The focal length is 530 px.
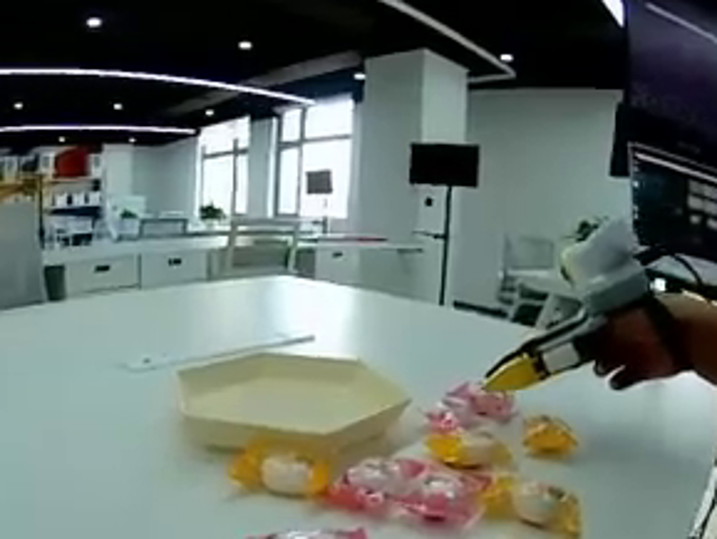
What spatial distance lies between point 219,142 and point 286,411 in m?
6.536

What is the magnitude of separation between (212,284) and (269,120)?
550.9cm

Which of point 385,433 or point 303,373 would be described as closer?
point 385,433

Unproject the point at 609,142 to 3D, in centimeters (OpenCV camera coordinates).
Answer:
(240.1, -135.2, 462.0)

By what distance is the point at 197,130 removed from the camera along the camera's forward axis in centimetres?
648.9

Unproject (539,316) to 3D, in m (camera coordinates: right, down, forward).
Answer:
(0.921, 0.209, 2.560)

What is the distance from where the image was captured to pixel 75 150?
610.7 cm

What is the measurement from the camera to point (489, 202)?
5.370 m

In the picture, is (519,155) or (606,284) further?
(519,155)

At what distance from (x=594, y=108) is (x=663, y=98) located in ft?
14.429

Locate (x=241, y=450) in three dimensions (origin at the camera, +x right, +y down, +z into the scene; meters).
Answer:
(-0.092, 0.140, 0.387)

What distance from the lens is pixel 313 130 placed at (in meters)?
6.370

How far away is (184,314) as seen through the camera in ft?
3.076

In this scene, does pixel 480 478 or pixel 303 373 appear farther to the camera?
pixel 303 373

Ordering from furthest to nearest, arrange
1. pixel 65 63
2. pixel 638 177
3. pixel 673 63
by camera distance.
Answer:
1. pixel 65 63
2. pixel 638 177
3. pixel 673 63

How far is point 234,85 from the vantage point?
5.777 m

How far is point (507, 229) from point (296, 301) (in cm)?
448.3

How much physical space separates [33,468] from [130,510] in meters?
0.109

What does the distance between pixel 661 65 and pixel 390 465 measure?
3.159 ft

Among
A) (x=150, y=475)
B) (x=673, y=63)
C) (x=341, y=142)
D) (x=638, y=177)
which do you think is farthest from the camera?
(x=341, y=142)

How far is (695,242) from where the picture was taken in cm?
98.7

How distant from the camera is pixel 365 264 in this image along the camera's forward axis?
3.877m

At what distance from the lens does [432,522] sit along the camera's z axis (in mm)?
300
